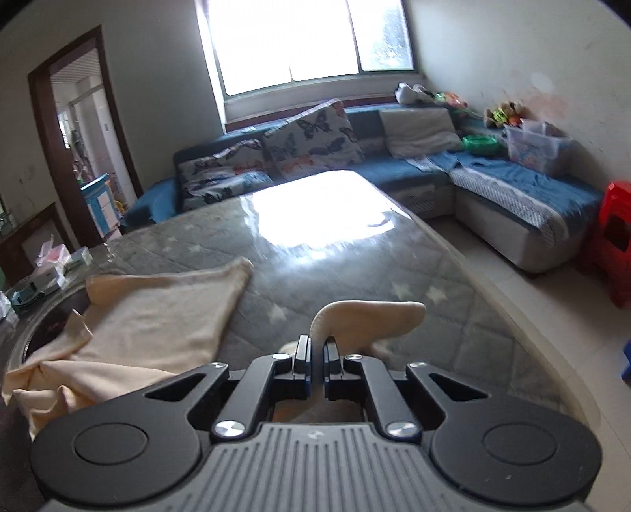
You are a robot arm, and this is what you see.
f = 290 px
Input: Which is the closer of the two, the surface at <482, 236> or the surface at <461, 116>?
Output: The surface at <482, 236>
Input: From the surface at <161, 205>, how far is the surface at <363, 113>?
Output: 1.54 m
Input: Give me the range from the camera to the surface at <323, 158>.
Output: 1.89 m
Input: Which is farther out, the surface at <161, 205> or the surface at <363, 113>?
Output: The surface at <363, 113>
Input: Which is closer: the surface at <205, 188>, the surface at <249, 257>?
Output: The surface at <249, 257>
